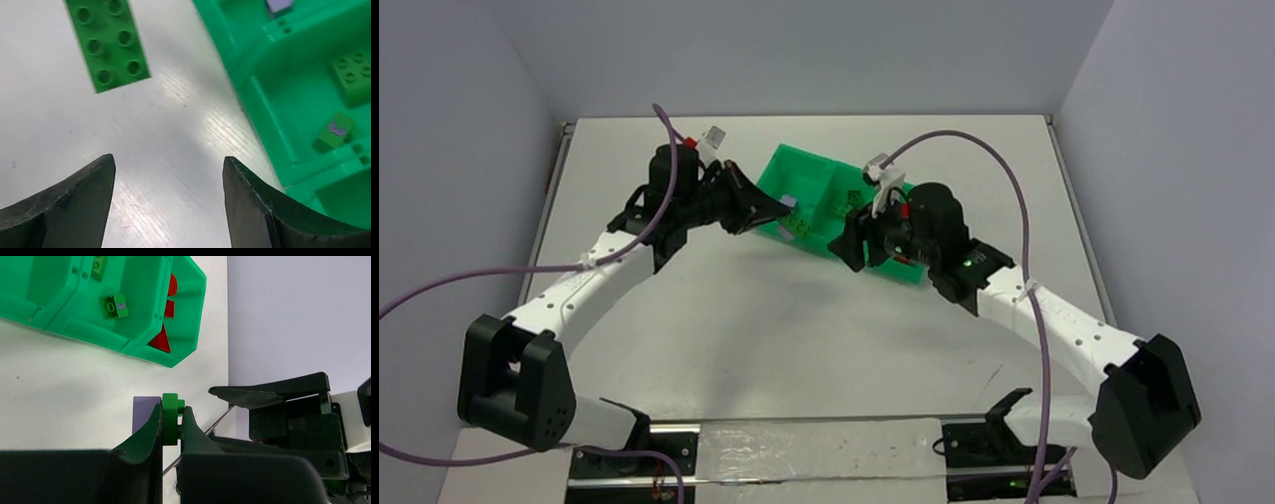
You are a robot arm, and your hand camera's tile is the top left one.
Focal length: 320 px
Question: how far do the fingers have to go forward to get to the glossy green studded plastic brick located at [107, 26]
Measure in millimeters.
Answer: 59

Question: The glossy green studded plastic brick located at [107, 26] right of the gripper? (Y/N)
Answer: N

